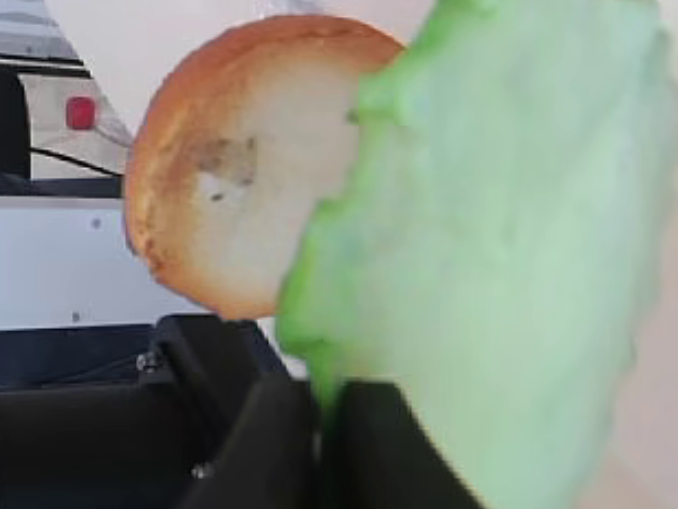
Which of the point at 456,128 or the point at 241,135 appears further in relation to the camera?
the point at 241,135

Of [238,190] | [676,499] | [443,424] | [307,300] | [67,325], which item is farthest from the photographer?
[67,325]

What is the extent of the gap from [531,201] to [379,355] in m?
0.04

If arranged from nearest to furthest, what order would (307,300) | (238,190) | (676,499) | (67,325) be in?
(307,300), (676,499), (238,190), (67,325)

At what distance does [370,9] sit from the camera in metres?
0.37

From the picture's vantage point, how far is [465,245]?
147 millimetres

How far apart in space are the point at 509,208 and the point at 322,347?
38 millimetres

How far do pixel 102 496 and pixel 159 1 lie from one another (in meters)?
0.23

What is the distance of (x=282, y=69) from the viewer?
281mm

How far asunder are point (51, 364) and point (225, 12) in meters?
0.72

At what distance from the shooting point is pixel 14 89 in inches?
88.58

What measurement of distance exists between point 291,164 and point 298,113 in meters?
0.01

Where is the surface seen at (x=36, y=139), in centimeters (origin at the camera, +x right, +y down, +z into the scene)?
(-64.1, -24.3, 226.7)

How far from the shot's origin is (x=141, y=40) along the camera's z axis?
1.740 feet

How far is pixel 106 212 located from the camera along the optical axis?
98.6 cm

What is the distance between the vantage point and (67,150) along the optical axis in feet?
7.01

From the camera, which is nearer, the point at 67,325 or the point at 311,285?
the point at 311,285

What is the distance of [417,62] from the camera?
138 millimetres

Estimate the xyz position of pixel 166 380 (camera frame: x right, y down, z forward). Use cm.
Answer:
(-7.8, 5.6, 48.2)

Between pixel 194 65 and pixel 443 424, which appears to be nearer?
pixel 443 424

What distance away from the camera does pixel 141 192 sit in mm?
281

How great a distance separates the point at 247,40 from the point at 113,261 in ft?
2.50

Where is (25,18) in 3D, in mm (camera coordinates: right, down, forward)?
(-345, -259, 1175)
